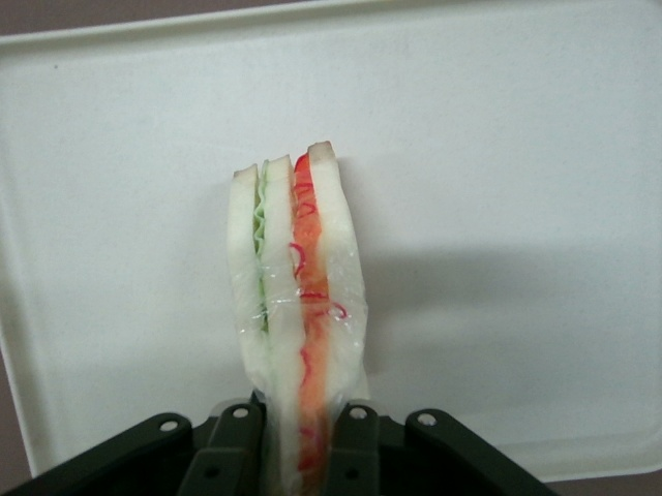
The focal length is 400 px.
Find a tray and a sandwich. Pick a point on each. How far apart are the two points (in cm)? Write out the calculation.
Tray: at (517, 186), depth ≈ 21.5 cm
Sandwich: at (295, 300), depth ≈ 13.3 cm
Gap in the image plane ≈ 12.3 cm
Depth gap = 21.5 - 13.3 = 8.2 cm
Distance = sqrt(gap in the image plane^2 + depth gap^2) = sqrt(12.3^2 + 8.2^2) = 14.8 cm
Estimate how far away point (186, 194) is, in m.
0.216
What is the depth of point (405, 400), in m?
0.232
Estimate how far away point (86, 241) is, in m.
0.219
